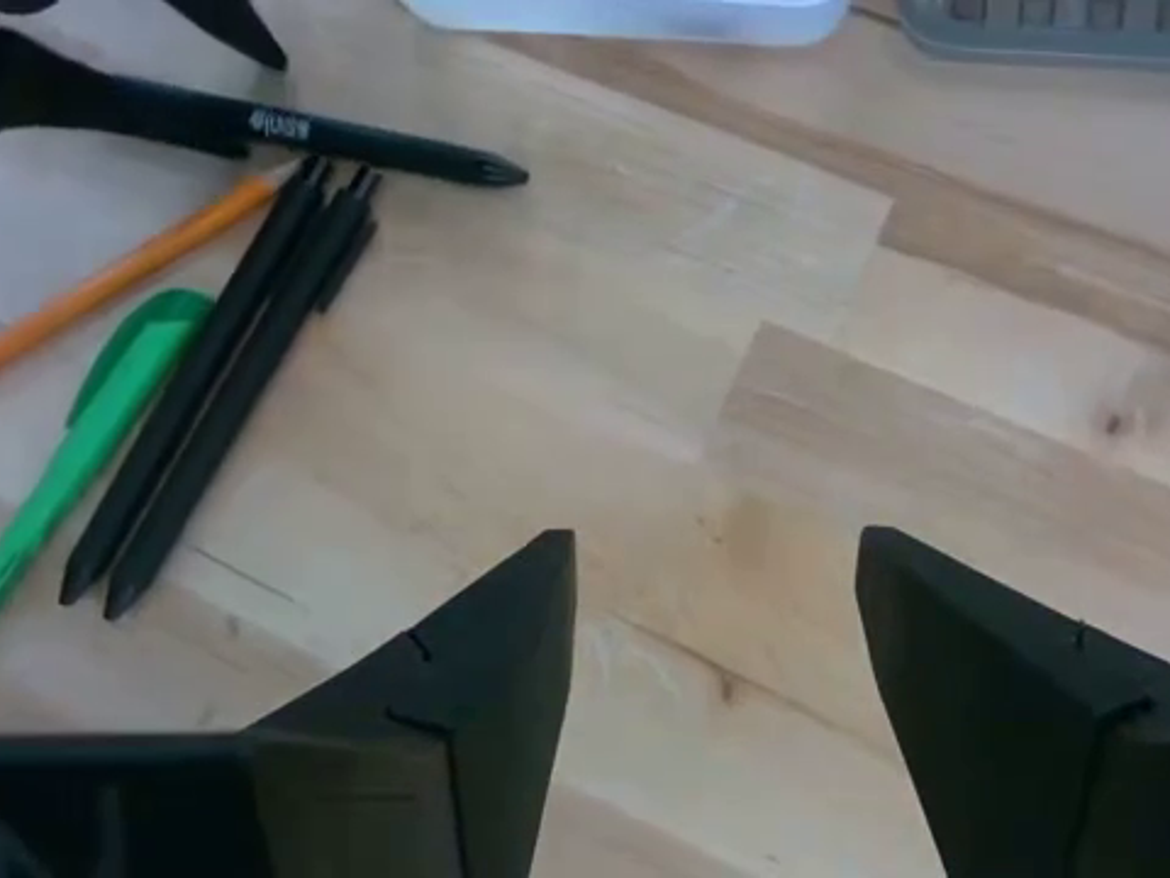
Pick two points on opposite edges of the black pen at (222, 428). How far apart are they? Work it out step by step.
Real size ≈ 14.6 cm
Edge pixels: (109, 618), (374, 175)
Apparent size = √((374 - 109)² + (618 - 175)²) = 516 px
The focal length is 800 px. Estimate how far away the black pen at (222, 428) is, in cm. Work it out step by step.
Depth = focal length · real size / apparent size = 800 · 14.6 / 516 = 22.6 cm
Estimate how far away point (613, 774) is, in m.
0.211
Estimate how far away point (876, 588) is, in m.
0.101
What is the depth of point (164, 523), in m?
0.220
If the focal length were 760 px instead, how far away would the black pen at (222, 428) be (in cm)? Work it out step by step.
Depth = focal length · real size / apparent size = 760 · 14.6 / 516 = 21.5 cm
